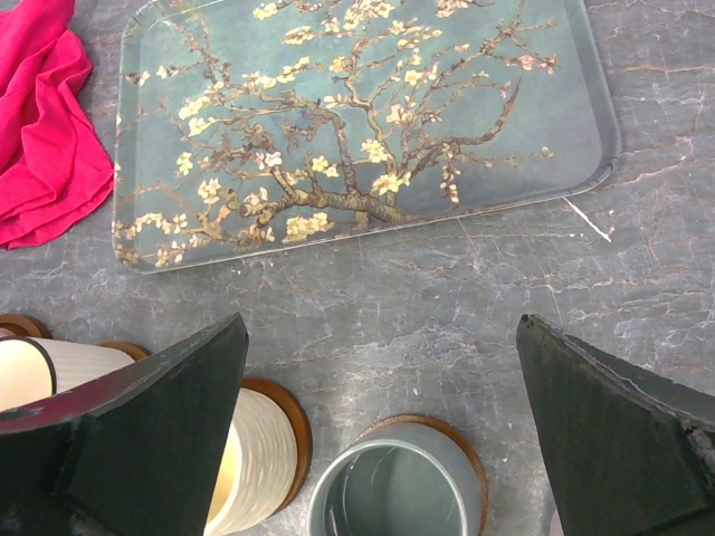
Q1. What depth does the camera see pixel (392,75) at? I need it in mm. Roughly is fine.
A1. 434 mm

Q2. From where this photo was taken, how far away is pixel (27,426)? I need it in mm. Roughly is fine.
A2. 67 mm

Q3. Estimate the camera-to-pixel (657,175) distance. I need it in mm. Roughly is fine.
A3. 356 mm

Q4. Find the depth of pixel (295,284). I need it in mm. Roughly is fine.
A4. 416 mm

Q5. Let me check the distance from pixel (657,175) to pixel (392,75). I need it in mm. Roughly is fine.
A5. 236 mm

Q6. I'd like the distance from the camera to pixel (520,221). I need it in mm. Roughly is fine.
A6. 376 mm

